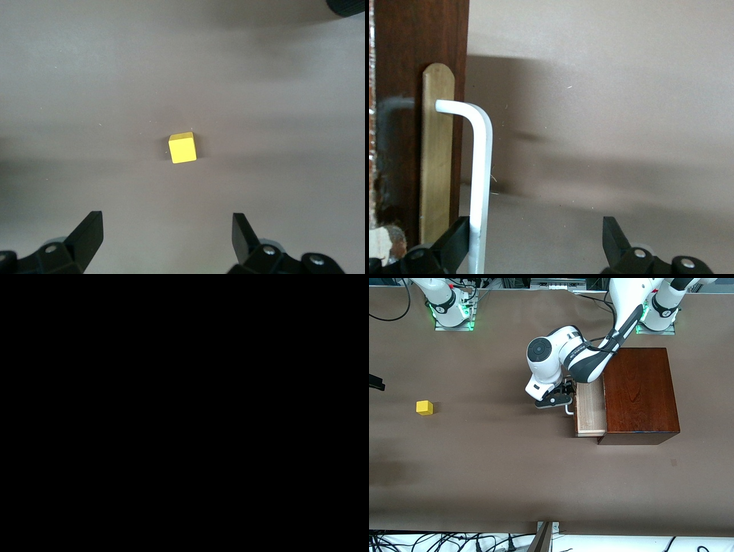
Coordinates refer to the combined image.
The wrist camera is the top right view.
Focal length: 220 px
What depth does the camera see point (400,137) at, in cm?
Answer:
11.9 centimetres
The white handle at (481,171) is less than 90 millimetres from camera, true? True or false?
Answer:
false
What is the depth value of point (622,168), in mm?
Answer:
267 millimetres
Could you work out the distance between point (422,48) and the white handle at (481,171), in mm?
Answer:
79 millimetres
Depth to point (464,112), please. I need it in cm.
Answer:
13.3 centimetres
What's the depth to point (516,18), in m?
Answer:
0.261 metres
